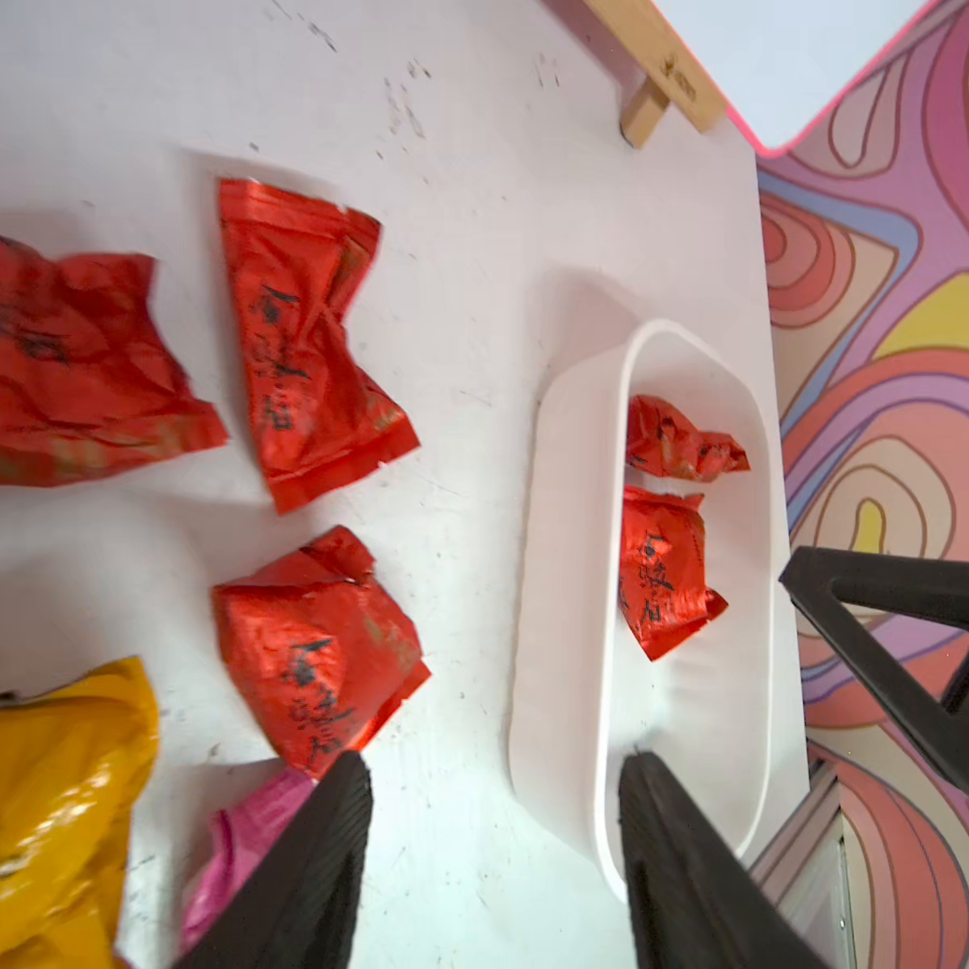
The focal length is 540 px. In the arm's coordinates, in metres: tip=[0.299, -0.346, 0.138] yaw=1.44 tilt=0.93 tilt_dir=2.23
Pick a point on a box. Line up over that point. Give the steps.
Box: at (553, 587)
Spot straight below the gripper: (283, 692)
Offset right in the image: about 0.127 m
Offset up in the image: about 0.025 m
Image right, in the arm's axes = (cos(yaw), sin(yaw)) = (cos(1.44), sin(1.44)) = (0.130, 0.991)
Image up, in the arm's axes = (-sin(yaw), cos(yaw)) = (-0.991, 0.130)
Move = offset right * image right + offset up * image up = 0.127 * (0.130, 0.991) + 0.025 * (-0.991, 0.130) = (-0.008, 0.129) m
New position = tip + move = (0.299, -0.346) + (-0.008, 0.129) = (0.291, -0.217) m
Distance to move = sqrt((-0.008)^2 + 0.129^2) = 0.129 m
Lined up before moving (within 0.02 m)? 0.129 >= 0.02, so no
